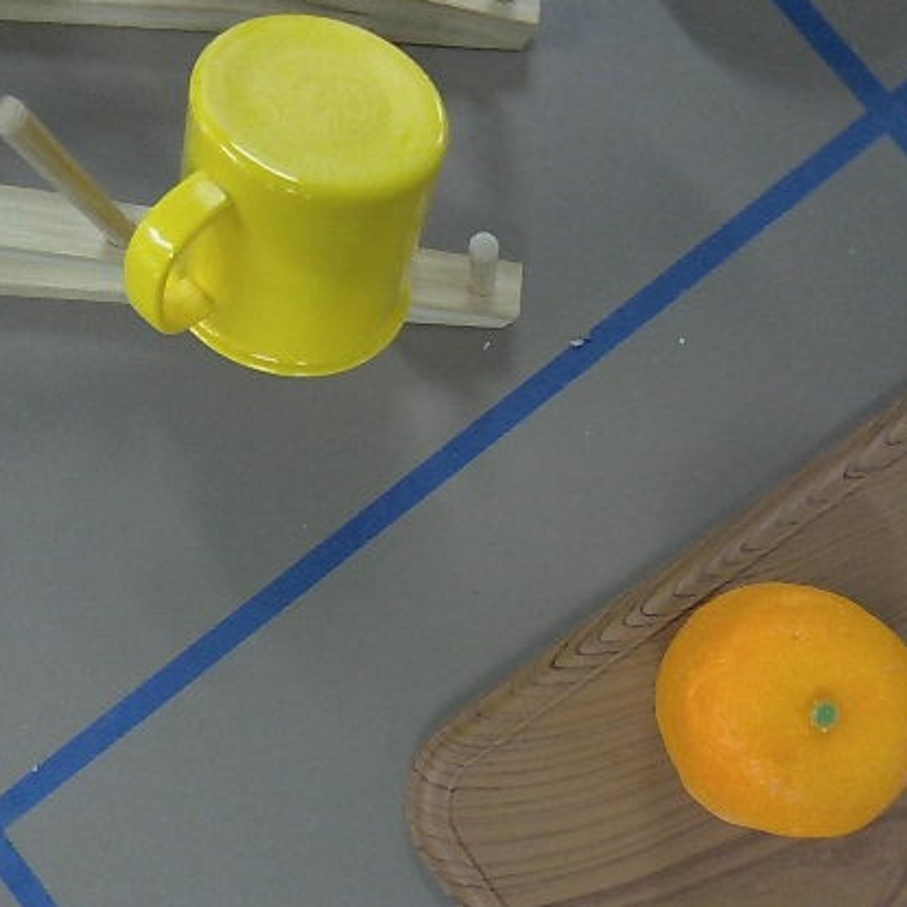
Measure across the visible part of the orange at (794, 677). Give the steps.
Physical size ≈ 7.0 cm
Edge pixels: (794, 584), (794, 838)
Size in the image = 838 − 584 = 254 px
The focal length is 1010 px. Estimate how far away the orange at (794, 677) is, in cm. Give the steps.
Depth = focal length × physical size ÷ size in the image = 1010 × 7.0 ÷ 254 = 27.8 cm
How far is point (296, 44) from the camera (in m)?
0.258
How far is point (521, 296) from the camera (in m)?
0.354
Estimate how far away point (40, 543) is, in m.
0.353
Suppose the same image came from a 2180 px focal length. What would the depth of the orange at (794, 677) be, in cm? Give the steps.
Depth = focal length × physical size ÷ size in the image = 2180 × 7.0 ÷ 254 = 60.1 cm
